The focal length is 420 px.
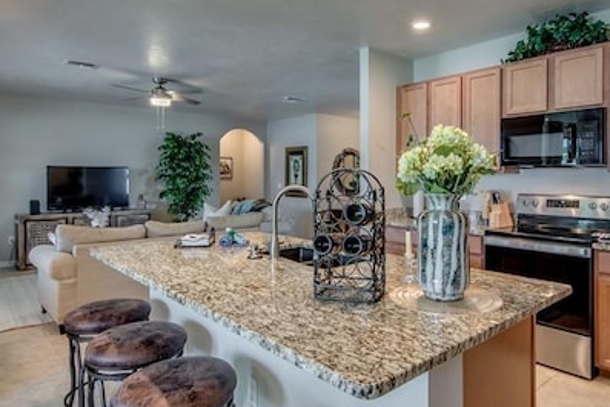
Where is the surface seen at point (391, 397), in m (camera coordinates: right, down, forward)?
(0.27, 0.58, 1.29)

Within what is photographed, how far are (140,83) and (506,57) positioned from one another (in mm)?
4673

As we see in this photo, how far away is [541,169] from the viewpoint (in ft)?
11.5

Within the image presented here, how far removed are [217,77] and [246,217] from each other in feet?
6.44

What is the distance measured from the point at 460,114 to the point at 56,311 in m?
3.96

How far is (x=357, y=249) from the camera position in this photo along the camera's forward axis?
146 cm

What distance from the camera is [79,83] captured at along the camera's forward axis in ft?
20.0

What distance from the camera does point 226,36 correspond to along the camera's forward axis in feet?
12.8

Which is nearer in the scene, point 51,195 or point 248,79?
point 248,79

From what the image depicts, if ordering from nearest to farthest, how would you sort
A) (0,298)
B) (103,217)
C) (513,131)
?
(513,131)
(0,298)
(103,217)

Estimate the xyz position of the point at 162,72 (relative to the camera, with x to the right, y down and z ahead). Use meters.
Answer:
(-1.71, -1.61, 5.37)

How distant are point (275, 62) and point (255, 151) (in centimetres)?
729

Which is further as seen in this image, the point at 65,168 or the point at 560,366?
the point at 65,168

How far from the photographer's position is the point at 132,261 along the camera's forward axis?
233 centimetres

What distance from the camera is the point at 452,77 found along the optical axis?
380 cm

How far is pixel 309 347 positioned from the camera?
1.11 metres

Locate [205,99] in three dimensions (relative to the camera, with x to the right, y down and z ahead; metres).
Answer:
(-1.60, -1.75, 7.19)

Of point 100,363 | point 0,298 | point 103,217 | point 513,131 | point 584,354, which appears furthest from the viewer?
point 103,217

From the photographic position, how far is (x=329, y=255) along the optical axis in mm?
1523

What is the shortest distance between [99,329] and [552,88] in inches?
135

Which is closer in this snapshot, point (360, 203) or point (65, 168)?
point (360, 203)

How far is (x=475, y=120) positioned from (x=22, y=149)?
22.7 ft

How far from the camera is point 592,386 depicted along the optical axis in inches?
105
